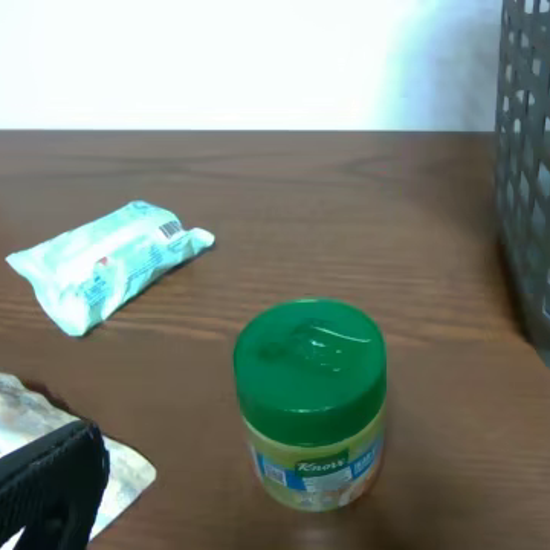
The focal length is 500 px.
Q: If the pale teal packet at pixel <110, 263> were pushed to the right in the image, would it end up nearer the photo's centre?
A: yes
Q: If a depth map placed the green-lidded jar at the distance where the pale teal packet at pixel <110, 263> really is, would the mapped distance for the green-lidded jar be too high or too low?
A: too high
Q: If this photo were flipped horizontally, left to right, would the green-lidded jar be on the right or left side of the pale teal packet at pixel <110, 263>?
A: left
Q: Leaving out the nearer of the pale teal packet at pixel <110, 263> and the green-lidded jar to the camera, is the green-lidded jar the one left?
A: no
